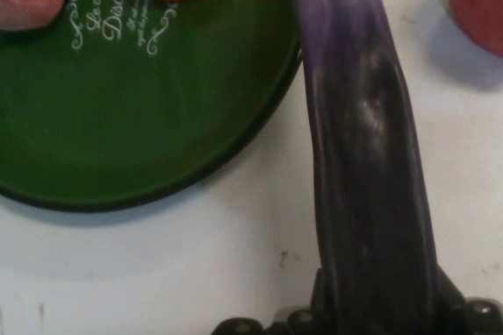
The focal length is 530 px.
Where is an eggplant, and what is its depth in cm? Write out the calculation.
Location: (373, 221)
Opposite edges: (315, 192), (422, 178)
Apparent span = √((422 − 315)² + (192 − 178)²) = 108 px
Actual span ≈ 3.3 cm
Depth = focal length × actual span / apparent span = 530 × 3.3 / 108 = 16.2 cm
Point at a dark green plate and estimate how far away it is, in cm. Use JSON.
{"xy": [129, 98], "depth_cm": 29.0}
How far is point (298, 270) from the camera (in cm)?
26.9
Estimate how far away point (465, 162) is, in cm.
26.5
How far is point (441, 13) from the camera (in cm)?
27.5
